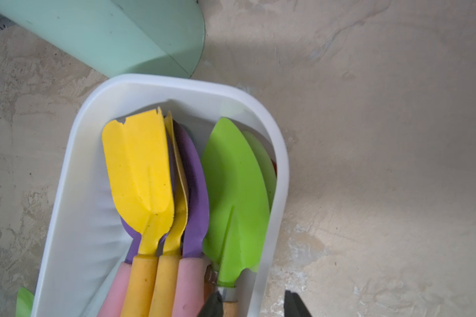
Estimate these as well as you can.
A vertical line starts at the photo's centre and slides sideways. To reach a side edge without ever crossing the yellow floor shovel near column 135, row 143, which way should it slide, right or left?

right

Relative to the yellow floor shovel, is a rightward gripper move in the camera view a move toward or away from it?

away from

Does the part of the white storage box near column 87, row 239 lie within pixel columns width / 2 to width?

no

